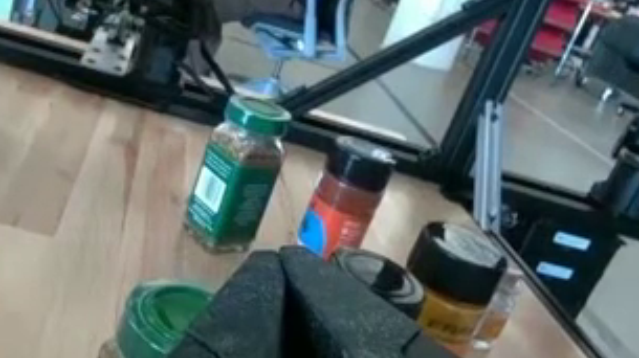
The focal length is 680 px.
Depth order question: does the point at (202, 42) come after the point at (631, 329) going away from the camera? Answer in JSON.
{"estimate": false}
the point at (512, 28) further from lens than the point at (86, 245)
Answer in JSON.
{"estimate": true}
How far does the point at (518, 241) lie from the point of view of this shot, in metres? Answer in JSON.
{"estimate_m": 0.909}
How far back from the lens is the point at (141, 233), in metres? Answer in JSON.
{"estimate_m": 0.471}
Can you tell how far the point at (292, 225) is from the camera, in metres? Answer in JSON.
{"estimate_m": 0.581}
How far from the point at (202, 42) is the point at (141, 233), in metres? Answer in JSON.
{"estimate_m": 0.311}
